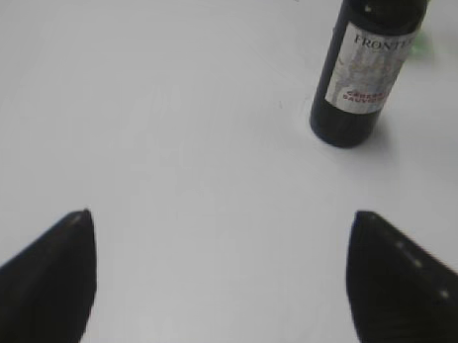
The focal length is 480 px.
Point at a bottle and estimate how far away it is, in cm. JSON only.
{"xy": [384, 3], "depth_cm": 34.2}
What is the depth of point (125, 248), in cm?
38.0
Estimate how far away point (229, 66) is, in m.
0.54
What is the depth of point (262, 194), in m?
0.42
